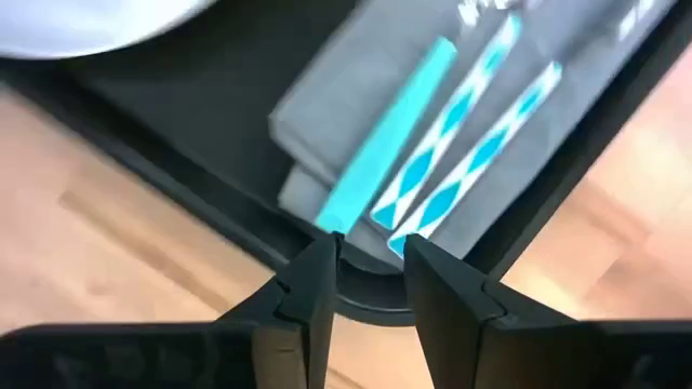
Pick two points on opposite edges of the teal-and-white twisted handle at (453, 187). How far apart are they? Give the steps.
Real size: about 12.0 cm
Opposite edges: (395, 252), (561, 71)
Size in the image = sqrt((561 - 395)^2 + (252 - 71)^2) = 246 px
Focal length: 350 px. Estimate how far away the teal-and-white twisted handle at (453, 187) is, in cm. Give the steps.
Depth = focal length * real size / size in the image = 350 * 12.0 / 246 = 17.1 cm
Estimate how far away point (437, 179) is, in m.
0.173
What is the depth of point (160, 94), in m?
0.188
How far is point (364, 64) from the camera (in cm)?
17.2
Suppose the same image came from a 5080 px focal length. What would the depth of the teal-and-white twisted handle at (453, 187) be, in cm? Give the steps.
Depth = focal length * real size / size in the image = 5080 * 12.0 / 246 = 247.8 cm
